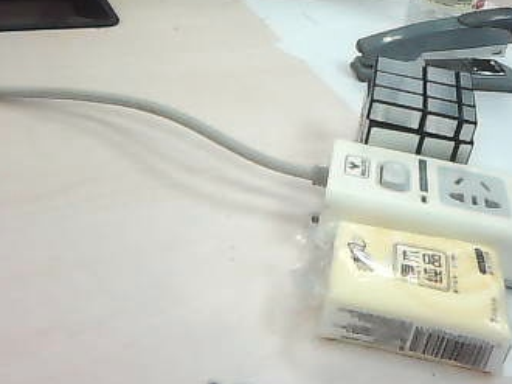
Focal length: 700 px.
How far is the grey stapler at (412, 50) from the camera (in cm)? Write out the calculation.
Real size: about 11.0 cm
Endpoints: (357, 50), (503, 50)
Size in the image = 503 - 357 = 146 px
Depth = focal length * real size / size in the image = 700 * 11.0 / 146 = 52.7 cm
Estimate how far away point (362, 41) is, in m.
0.51
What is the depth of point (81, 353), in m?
0.28
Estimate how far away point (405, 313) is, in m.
0.28
